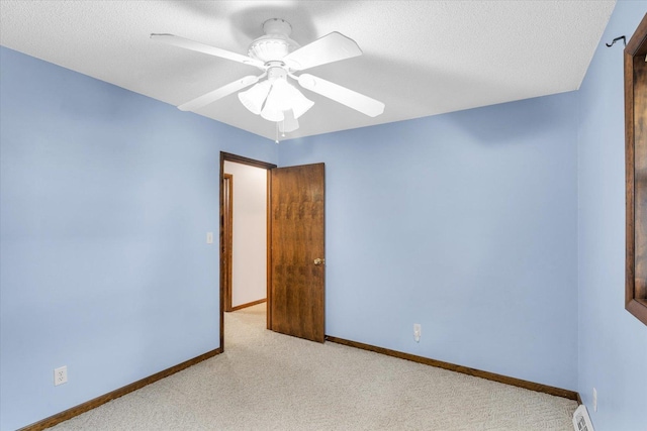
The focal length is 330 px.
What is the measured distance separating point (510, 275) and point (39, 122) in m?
3.53

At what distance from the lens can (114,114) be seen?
249 cm

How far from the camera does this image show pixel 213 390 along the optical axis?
2.61 m

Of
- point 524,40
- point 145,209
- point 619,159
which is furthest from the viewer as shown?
point 145,209

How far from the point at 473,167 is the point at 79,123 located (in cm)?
305

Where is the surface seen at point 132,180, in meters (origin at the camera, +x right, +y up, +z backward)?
(-1.49, 0.28, -2.61)

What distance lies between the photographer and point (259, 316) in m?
4.66

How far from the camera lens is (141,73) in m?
2.28

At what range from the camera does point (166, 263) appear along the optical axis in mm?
2857

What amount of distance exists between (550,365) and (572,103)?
2.00m

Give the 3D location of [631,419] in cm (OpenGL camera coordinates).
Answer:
(124, -82, -134)

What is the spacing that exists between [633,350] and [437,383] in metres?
1.64

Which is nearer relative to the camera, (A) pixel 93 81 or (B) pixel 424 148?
(A) pixel 93 81

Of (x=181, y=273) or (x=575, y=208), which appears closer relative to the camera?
(x=575, y=208)

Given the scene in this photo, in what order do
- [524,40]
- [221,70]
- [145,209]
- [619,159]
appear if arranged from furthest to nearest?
[145,209] → [221,70] → [524,40] → [619,159]

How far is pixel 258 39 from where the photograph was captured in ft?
5.16

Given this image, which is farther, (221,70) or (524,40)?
(221,70)

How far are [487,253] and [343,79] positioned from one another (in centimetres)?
186

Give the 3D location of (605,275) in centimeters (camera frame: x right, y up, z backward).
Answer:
(151, -32, -179)

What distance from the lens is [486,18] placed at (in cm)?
163

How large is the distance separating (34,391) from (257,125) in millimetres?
2703

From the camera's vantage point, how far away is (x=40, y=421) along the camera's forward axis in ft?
6.79

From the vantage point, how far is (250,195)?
5309mm
